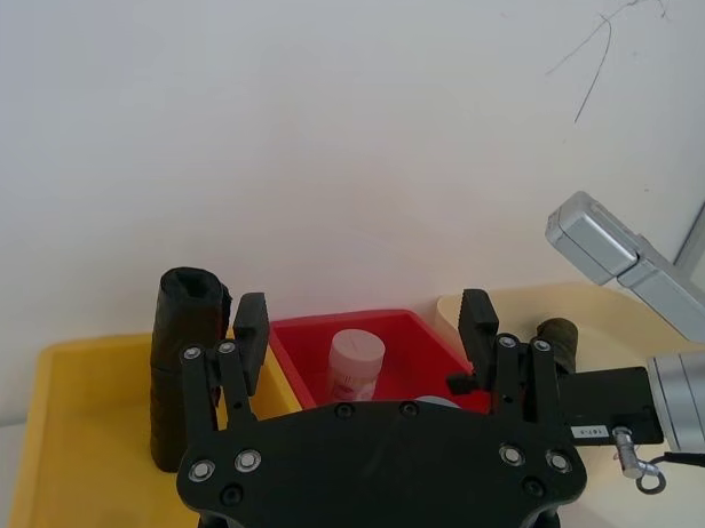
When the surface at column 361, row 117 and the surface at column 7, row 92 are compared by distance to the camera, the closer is the surface at column 7, row 92.
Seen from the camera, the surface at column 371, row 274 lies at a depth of 19.0 inches.
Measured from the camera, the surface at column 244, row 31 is 13.0 inches away.
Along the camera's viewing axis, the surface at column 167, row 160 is 13.1 inches out.
